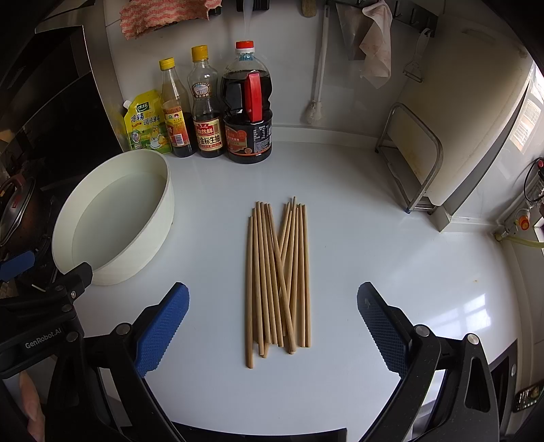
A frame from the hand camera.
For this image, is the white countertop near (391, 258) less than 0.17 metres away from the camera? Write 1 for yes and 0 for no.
0
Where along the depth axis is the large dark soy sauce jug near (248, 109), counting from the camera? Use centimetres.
~33.2 centimetres
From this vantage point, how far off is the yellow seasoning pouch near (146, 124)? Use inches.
~15.9 inches
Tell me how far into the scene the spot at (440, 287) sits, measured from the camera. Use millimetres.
~284 millimetres
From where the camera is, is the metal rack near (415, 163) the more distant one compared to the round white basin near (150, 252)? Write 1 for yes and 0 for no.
1
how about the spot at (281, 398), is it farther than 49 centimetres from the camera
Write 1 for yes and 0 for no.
0
